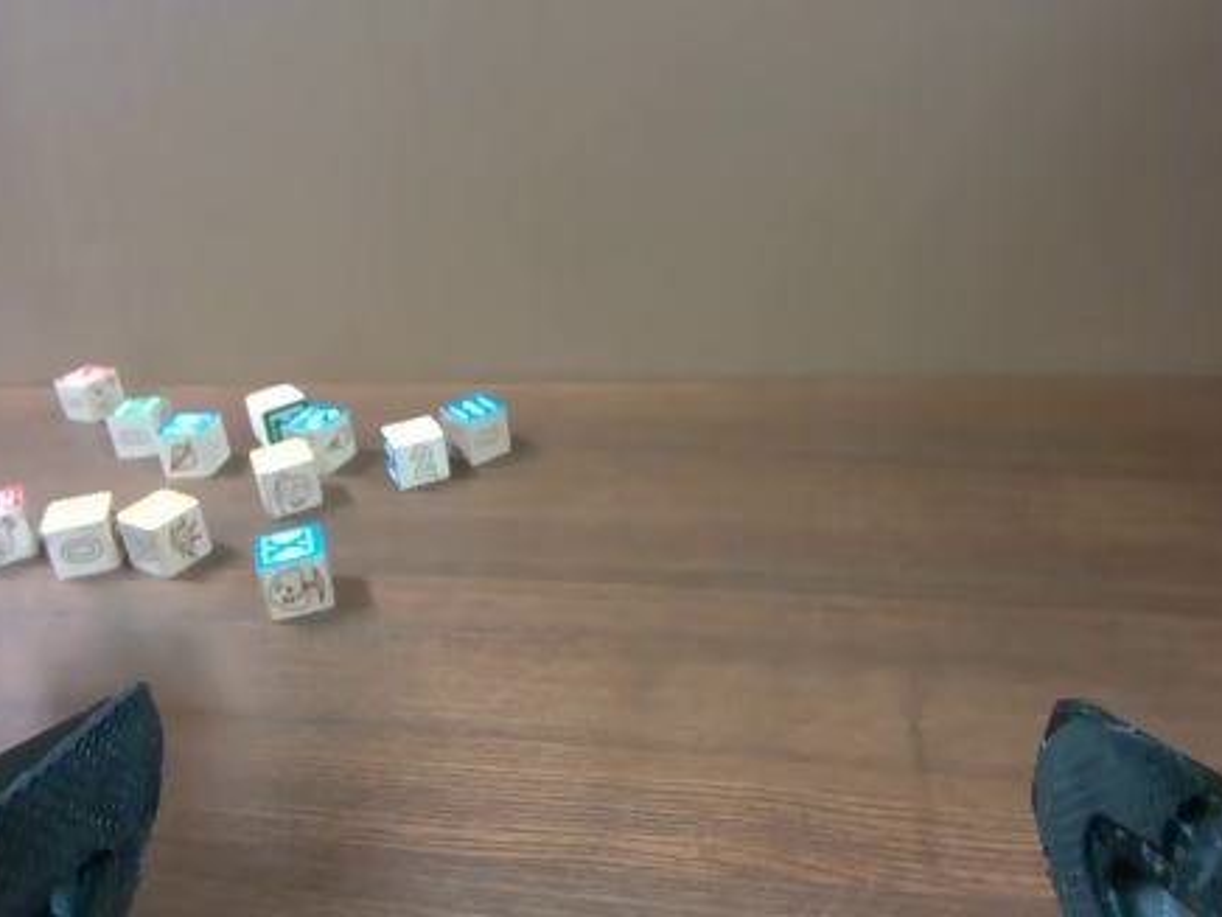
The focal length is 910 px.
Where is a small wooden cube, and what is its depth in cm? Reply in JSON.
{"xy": [77, 522], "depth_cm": 44.8}
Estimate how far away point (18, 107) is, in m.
0.61
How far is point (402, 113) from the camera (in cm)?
58.6
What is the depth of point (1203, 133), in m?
0.54
